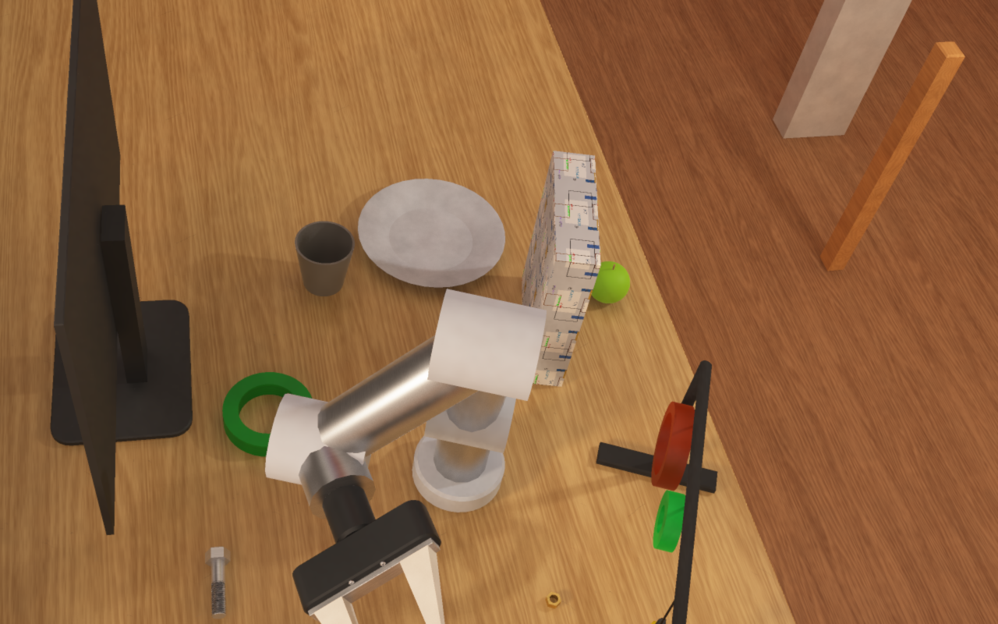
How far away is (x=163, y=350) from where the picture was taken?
4.910 ft

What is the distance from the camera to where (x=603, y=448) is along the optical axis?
4.910 feet

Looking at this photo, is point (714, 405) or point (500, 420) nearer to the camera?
point (500, 420)

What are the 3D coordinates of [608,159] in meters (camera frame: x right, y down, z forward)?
(0.278, -0.387, 2.879)

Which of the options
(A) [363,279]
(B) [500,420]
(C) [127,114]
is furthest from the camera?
(C) [127,114]

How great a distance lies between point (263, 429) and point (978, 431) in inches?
67.27

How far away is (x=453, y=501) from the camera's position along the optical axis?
4.579 feet

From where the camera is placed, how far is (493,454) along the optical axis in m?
1.439

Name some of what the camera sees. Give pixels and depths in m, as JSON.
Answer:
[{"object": "plate", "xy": [431, 232], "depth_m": 1.708}]

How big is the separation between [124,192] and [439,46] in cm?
62.5

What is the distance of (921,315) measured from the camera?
2691 millimetres

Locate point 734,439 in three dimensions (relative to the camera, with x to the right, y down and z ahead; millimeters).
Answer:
(494, 268, 2382)

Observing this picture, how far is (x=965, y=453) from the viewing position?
244.8 cm

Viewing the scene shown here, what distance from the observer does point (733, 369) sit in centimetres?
250.3

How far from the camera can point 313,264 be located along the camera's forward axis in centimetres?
153.9

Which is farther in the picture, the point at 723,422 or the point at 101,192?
the point at 723,422

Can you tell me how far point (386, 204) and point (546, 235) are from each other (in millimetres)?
352

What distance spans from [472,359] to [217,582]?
1.587ft
